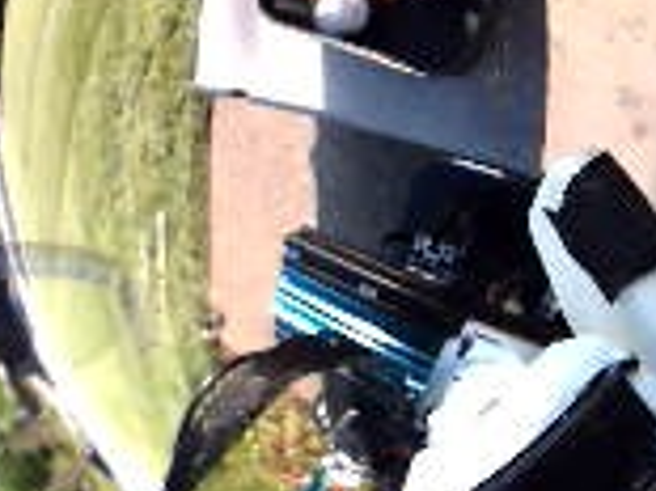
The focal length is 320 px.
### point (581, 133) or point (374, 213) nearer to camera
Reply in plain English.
For point (581, 133) versus point (374, 213), closer to the camera is point (581, 133).

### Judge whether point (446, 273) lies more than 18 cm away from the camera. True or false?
True

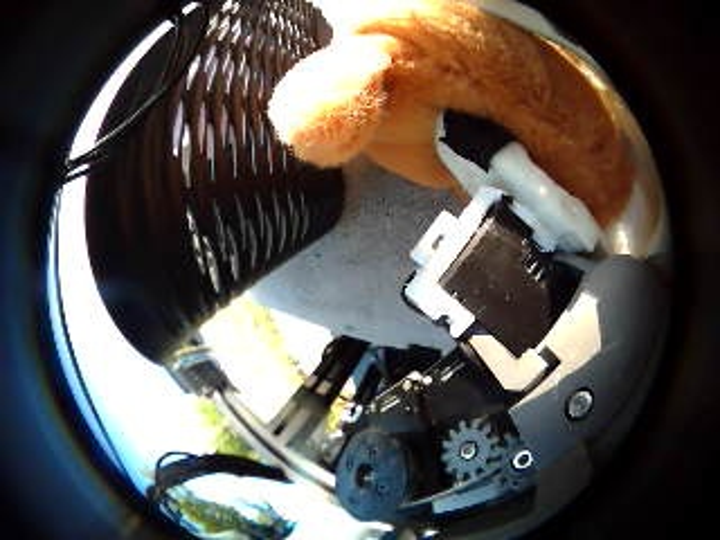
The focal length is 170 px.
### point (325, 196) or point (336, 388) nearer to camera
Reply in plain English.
For point (325, 196) versus point (336, 388), closer to the camera is point (325, 196).

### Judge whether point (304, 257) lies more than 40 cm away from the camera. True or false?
False

